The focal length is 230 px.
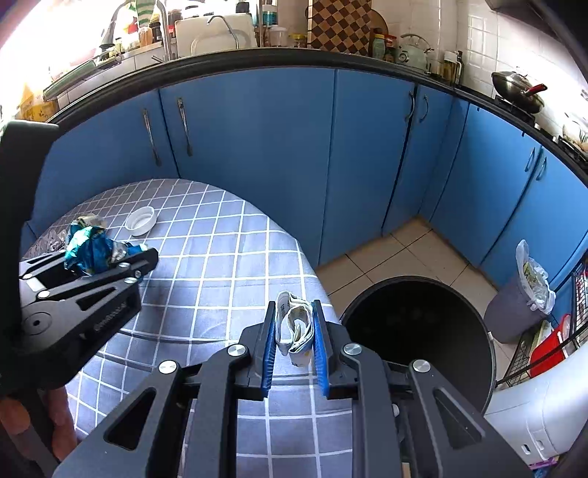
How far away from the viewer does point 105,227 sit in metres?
0.22

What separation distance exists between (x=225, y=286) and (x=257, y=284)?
2.5 centimetres

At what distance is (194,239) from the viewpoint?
20.3cm

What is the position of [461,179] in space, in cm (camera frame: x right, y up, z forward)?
(78.4, 33.3, 80.6)

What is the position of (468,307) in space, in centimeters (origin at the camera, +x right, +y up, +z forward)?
(22.6, -7.4, 22.3)

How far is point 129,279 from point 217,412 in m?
0.09

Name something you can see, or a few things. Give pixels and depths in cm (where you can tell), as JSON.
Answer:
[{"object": "red box", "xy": [548, 349]}, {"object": "folded white paper wrapper", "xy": [296, 331], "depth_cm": 10.2}, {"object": "black round trash bin", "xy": [415, 331], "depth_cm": 31.2}, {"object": "plastic bag", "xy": [540, 286]}]

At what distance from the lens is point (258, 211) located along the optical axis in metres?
0.23

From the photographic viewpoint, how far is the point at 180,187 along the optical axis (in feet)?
0.88

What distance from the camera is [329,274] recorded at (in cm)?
92.1

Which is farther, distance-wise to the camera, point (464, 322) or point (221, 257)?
point (464, 322)

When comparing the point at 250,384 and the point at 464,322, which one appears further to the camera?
the point at 464,322

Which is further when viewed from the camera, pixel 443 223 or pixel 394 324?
pixel 443 223

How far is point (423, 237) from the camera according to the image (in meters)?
1.07

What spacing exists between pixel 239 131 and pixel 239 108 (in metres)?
0.05

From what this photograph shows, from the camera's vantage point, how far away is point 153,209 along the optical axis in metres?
0.22

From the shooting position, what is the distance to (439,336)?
0.28 meters

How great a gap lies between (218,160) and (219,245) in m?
0.29
